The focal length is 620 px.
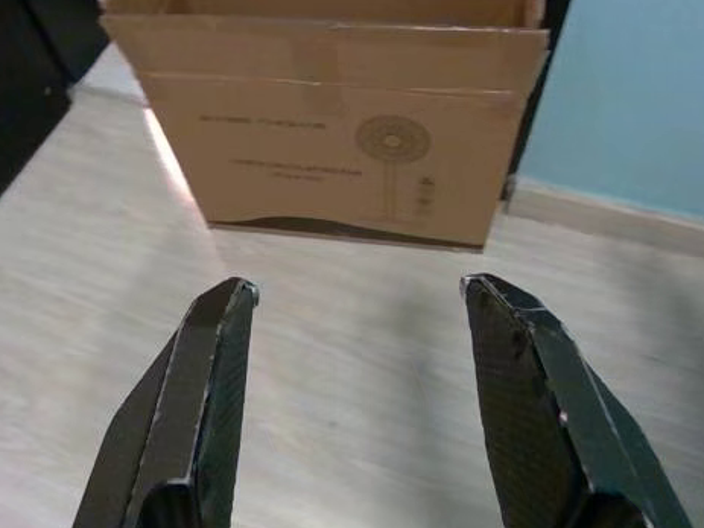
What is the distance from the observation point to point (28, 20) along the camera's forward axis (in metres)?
0.923

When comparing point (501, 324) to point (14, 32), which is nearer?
point (501, 324)

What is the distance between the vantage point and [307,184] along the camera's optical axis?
2.568ft

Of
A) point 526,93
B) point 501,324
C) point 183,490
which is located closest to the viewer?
point 183,490

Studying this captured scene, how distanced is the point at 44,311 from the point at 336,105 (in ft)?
1.797

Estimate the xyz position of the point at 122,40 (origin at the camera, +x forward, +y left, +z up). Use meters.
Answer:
(0.611, 0.236, 0.230)

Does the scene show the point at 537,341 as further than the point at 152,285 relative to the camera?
No

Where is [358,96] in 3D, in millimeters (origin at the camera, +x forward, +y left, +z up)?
(627, -6, 172)

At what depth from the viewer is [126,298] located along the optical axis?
888 mm

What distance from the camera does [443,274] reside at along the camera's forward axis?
0.888 meters

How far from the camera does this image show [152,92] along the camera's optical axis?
0.674 meters

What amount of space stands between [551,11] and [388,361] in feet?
1.535

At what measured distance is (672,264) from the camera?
2.918 ft

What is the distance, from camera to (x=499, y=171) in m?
0.710

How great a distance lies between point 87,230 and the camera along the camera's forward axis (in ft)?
3.101

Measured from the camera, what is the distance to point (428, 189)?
75.9 cm

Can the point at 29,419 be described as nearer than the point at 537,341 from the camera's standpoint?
No

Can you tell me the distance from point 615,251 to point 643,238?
4.4 centimetres

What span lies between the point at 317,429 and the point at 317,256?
24.8cm

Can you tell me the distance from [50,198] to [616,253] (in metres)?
0.871

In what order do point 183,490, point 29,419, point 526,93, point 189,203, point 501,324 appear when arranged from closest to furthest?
point 183,490, point 501,324, point 526,93, point 29,419, point 189,203

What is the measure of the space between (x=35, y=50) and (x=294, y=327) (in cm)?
61.9

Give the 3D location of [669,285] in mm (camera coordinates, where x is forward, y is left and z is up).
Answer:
(877, -437, -28)
